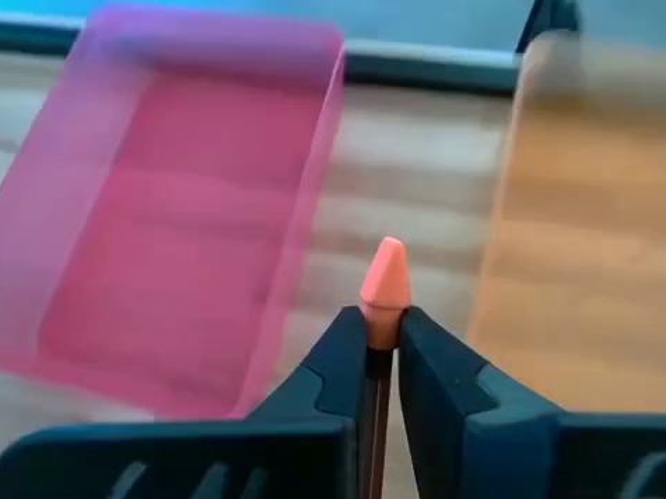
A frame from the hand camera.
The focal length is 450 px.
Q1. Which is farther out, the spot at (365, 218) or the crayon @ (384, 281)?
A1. the spot at (365, 218)

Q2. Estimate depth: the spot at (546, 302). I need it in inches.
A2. around 11.4 in

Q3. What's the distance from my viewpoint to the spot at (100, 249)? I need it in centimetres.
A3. around 33.9 cm

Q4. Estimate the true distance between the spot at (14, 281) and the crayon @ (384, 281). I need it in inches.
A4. around 11.6 in

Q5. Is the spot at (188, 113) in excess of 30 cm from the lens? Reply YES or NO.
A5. YES

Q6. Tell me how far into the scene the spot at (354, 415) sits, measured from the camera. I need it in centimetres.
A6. around 6.1 cm

